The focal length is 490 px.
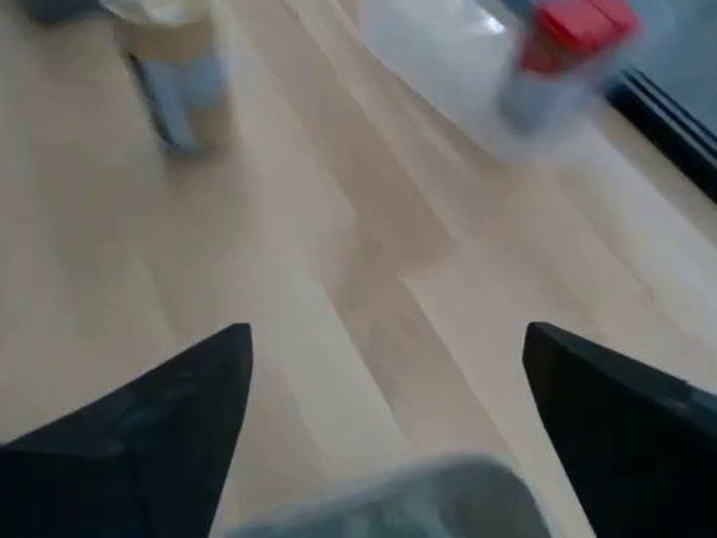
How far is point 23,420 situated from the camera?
25.6 cm

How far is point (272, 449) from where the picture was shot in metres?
0.260

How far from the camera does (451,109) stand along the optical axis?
1.266 ft

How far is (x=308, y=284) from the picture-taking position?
0.307 m

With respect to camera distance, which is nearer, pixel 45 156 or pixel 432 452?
pixel 432 452

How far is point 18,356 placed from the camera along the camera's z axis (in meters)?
0.272

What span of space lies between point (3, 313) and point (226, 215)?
14.4 centimetres

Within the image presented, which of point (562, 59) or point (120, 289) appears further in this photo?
point (562, 59)

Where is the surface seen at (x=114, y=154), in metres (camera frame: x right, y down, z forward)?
(-0.175, -0.082, 0.345)

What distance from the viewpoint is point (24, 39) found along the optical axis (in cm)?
39.6

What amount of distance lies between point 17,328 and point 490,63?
402mm

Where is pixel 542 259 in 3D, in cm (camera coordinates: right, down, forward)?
(12.3, -0.6, 33.0)

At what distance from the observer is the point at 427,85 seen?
393mm

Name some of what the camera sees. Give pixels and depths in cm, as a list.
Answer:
- cylinder (172,75): 27.5 cm
- red block (556,59): 32.0 cm

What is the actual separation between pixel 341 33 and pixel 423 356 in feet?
0.966

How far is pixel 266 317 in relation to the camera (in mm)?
295

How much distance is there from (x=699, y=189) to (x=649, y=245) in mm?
75

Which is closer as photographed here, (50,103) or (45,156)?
(45,156)
